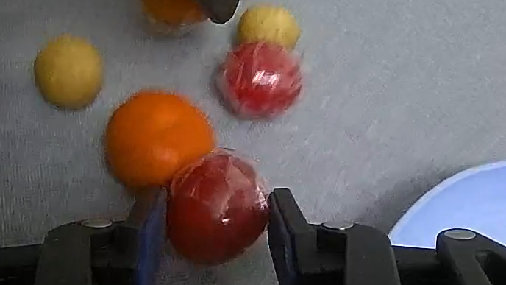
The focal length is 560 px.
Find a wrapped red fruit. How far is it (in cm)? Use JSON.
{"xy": [217, 216], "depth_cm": 13.2}
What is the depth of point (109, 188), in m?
0.188
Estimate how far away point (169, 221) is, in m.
0.135
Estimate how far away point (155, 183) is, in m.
0.179
